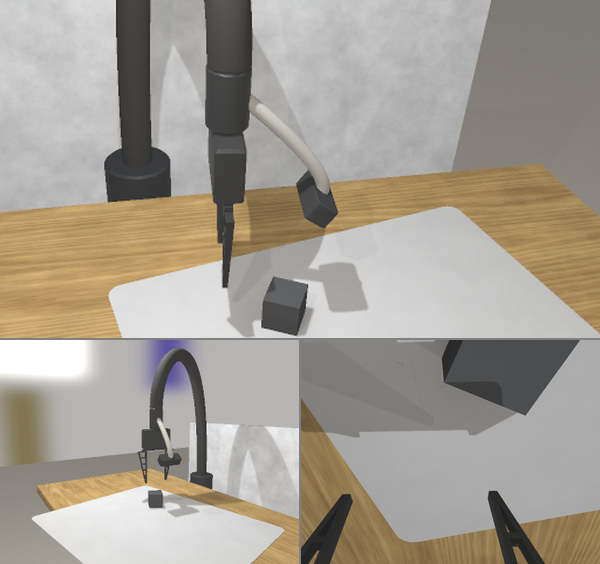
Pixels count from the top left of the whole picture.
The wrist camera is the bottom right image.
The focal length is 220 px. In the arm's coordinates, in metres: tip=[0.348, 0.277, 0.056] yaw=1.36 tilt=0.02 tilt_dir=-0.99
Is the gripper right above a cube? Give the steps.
Cube: at (510, 355)
Spot straight below the gripper: (424, 440)
Error right in the picture ≈ 0.037 m
Error up in the picture ≈ 0.064 m
Picture right, in the arm's axes = (cos(yaw), sin(yaw)) = (cos(1.36), sin(1.36)) = (0.209, 0.978)
Picture up, in the arm's axes = (-sin(yaw), cos(yaw)) = (-0.978, 0.209)
Move = error right × picture right + error up × picture up = 0.037 × (0.209, 0.978) + 0.064 × (-0.978, 0.209) = (-0.055, 0.050) m
Goal = tip + move = (0.348, 0.277) + (-0.055, 0.050) = (0.293, 0.327) m
Length of the move = √((-0.055)² + 0.050²) = 0.074 m
Lined up (within 0.02 m)? 0.074 ≥ 0.02, so no
